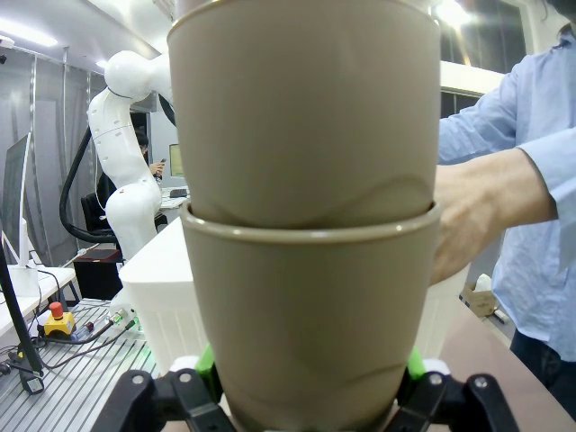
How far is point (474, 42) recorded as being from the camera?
15.205 ft

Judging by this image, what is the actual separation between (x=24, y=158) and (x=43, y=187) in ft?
10.52

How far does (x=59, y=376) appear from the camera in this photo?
57.3cm

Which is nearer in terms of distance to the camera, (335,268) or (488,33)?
(335,268)

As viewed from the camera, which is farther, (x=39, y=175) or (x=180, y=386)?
(x=39, y=175)

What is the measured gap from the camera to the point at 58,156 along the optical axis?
10.629 ft

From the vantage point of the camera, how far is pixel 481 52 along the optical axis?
15.391ft

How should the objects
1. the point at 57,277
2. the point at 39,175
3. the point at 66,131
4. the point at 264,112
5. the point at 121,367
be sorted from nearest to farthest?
the point at 264,112, the point at 121,367, the point at 57,277, the point at 39,175, the point at 66,131

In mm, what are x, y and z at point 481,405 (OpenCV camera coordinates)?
(57, 52, 72)

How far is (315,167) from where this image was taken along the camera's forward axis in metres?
0.06

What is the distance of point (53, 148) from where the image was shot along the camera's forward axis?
3106 millimetres

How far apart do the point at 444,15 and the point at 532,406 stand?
19.002ft

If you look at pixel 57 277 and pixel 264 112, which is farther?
pixel 57 277

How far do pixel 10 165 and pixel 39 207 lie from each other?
293.3 centimetres

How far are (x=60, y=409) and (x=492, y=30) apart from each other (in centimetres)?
736.2

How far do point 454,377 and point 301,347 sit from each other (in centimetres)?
47.0

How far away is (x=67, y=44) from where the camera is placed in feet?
8.54

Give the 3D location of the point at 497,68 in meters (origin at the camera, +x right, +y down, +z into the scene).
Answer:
(4.093, -3.120, 4.762)

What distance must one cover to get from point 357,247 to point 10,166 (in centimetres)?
116.7

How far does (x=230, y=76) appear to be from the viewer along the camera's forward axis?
6.0 cm

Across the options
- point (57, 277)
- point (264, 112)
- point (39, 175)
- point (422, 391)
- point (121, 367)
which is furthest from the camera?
point (39, 175)

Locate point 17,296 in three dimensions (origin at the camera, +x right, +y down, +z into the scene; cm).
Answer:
(-81.9, 20.5, 72.0)

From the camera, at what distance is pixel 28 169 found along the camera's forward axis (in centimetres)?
266.8
